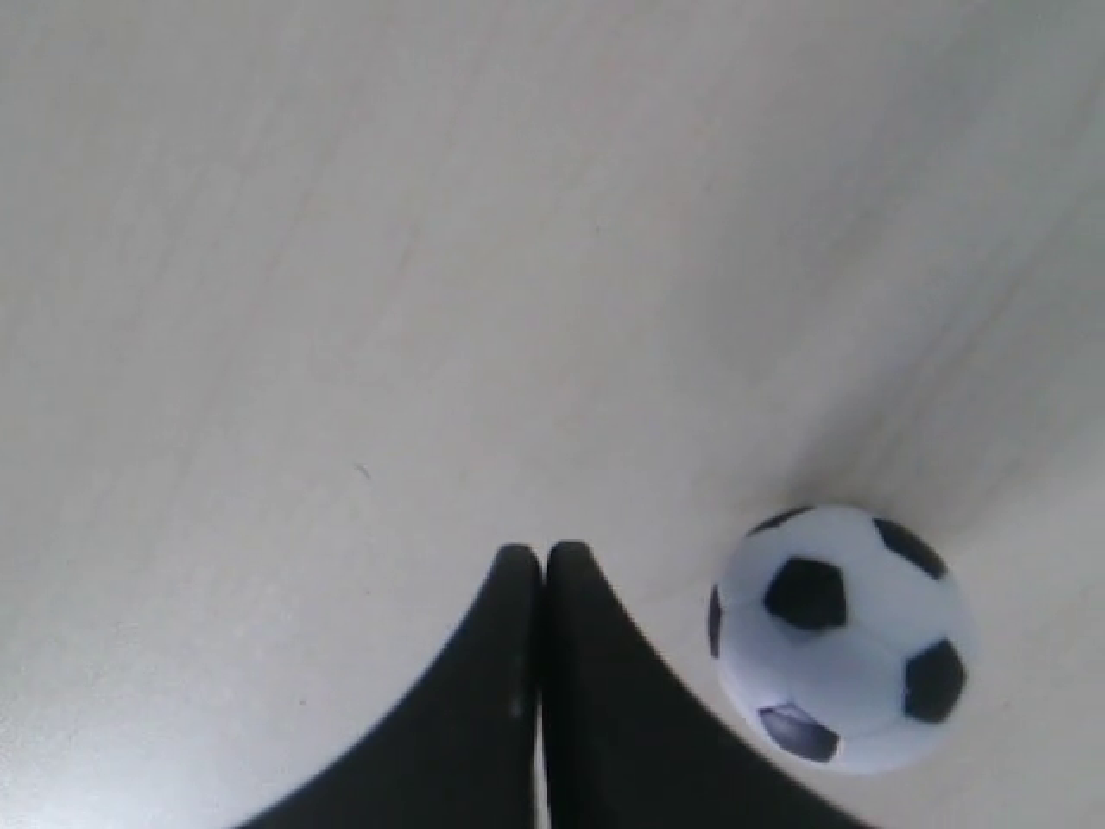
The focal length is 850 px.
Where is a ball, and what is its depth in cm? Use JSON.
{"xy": [841, 634], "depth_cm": 10.5}
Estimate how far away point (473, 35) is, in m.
0.113
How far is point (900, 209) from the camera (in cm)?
11.4
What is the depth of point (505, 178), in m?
0.120
